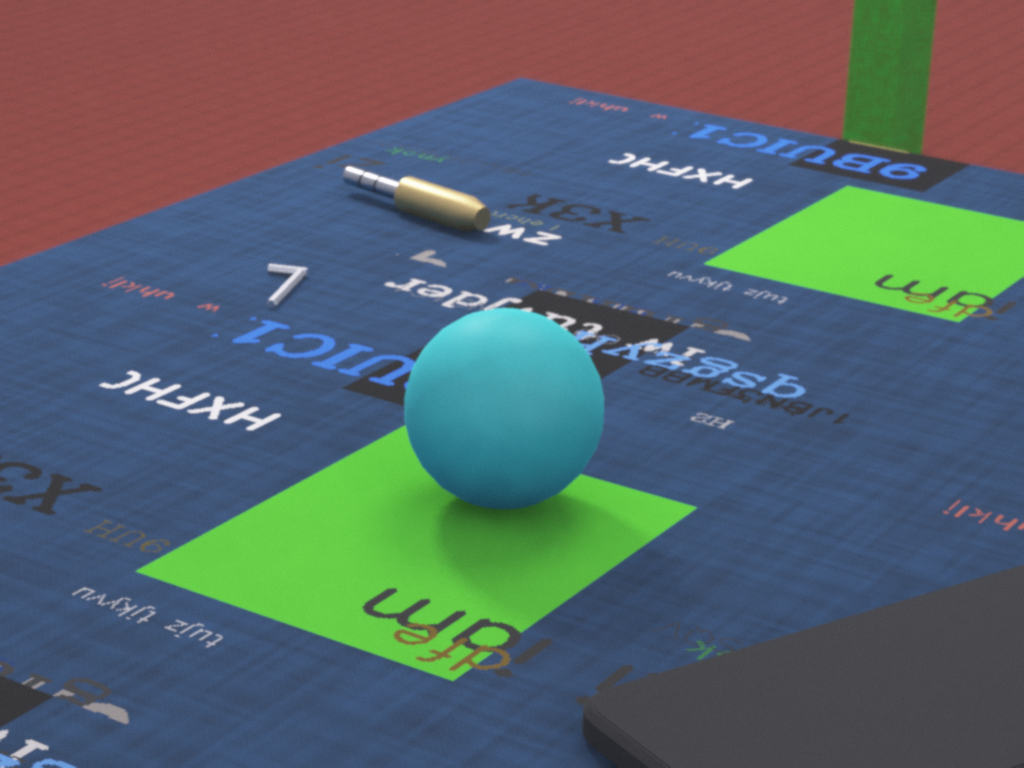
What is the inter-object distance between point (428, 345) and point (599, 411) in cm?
4.5

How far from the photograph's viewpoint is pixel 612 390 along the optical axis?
2.203 feet

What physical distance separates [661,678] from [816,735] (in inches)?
1.46

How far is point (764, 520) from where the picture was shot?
1.947 ft

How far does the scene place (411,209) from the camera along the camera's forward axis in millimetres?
809

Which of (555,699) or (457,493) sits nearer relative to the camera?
(555,699)

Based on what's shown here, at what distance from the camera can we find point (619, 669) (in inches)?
20.43

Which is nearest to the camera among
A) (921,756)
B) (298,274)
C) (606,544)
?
(921,756)

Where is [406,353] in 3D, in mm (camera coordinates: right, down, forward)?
(-31, -9, 693)

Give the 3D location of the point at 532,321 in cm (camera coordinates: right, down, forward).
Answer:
(0.5, -1.5, 57.9)

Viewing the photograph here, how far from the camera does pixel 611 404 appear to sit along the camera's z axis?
66.2 centimetres

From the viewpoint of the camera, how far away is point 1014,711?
19.32 inches

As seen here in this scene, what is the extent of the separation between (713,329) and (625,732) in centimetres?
26.1

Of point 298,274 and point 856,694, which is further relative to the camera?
point 298,274

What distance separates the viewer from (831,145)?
915 mm

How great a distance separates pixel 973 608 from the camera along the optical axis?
53.4cm

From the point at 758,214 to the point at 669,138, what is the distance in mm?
97

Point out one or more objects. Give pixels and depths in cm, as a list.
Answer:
- plug [425, 199]: 80.3 cm
